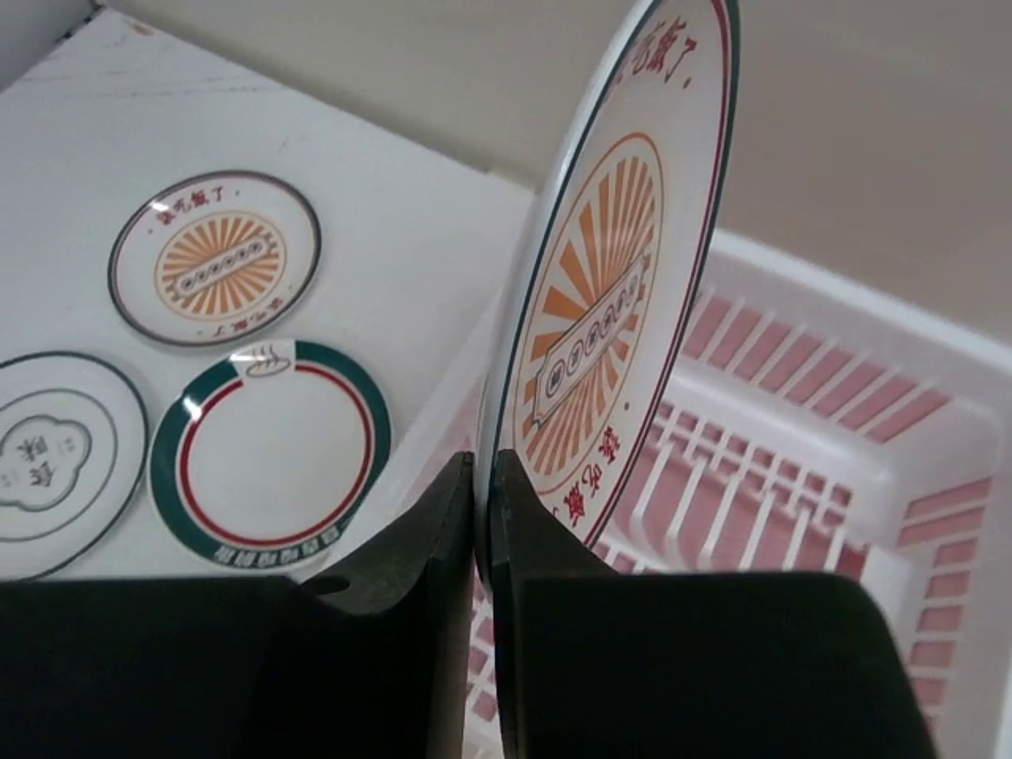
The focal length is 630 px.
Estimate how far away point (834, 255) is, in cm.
47.1
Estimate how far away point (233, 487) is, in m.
0.45
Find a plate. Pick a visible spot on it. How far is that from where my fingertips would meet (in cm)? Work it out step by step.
Where the fingertips would meet: pixel (487, 464), depth ~ 14.9 cm
Plate: pixel (272, 446), depth ~ 46.7 cm
Forward = object depth - fingertip depth = 46.7 - 14.9 = 31.8 cm
Right of the fingertips ~ -17.2 cm
Down from the fingertips ~ 2.8 cm
Distance = sqrt(forward**2 + right**2 + down**2) = sqrt(31.8**2 + (-17.2)**2 + 2.8**2) = 36.3 cm
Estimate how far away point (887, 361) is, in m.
0.37
